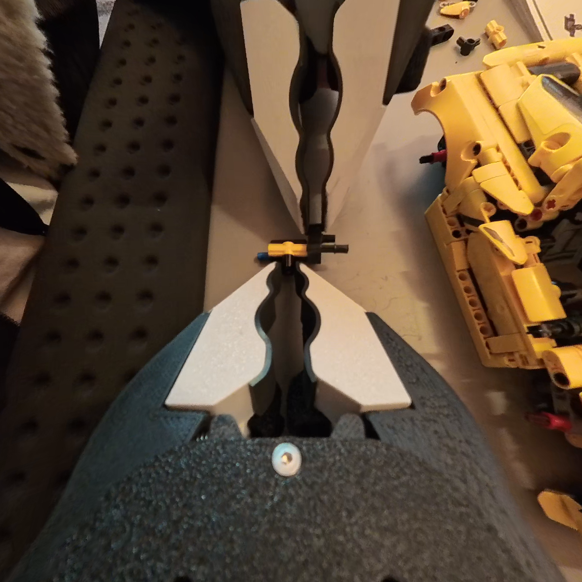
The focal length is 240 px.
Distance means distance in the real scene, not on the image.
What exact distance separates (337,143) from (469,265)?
10.3 cm

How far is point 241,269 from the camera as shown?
0.160m

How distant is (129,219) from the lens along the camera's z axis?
0.495 feet

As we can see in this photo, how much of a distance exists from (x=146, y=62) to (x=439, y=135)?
23.4cm

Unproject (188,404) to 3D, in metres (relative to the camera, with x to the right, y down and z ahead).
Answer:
(-0.027, 0.030, 0.064)

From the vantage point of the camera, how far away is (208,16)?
8.20 inches

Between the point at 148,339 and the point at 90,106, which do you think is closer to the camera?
the point at 148,339

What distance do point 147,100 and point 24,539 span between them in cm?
25.9

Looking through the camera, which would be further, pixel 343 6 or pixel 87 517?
pixel 343 6

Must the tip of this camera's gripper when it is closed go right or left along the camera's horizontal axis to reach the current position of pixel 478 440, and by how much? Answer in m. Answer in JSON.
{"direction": "right", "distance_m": 0.044}

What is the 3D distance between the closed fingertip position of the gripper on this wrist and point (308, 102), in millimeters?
147

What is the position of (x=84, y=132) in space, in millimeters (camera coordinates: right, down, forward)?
(-144, -111, 171)

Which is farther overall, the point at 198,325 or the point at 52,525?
the point at 198,325

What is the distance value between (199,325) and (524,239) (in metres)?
0.150

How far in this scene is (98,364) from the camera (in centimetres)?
12.6

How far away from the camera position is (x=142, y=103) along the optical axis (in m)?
0.182

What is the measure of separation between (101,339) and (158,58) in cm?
21.6

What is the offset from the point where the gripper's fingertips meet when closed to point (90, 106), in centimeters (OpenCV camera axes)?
(-14.5, -11.9, 2.6)

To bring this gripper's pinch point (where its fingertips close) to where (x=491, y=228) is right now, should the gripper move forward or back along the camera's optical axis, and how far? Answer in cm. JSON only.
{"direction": "back", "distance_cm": 3.7}

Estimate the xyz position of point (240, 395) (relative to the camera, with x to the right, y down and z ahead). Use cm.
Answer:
(-1.4, 2.9, 6.7)

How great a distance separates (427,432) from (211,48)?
0.961 ft

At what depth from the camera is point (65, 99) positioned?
0.578ft

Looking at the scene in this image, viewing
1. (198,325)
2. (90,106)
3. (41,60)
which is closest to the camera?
(198,325)

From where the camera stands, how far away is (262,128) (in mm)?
121

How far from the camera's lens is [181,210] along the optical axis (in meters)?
0.155

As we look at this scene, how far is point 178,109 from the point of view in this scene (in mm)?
176

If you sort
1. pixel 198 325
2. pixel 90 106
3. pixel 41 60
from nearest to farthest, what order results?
pixel 198 325, pixel 41 60, pixel 90 106
